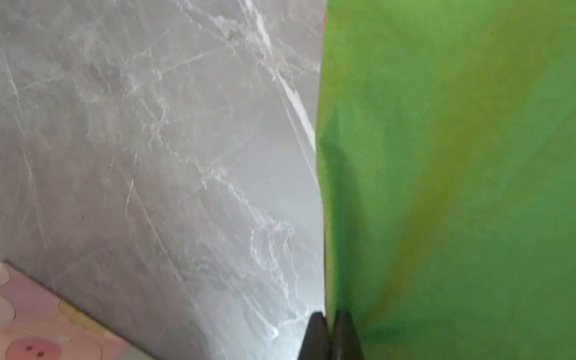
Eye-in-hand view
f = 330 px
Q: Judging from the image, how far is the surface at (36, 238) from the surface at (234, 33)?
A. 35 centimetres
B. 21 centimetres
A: B
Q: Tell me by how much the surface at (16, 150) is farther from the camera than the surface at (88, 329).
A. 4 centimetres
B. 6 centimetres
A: A
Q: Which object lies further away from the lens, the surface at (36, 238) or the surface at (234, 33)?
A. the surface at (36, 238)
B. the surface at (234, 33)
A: A
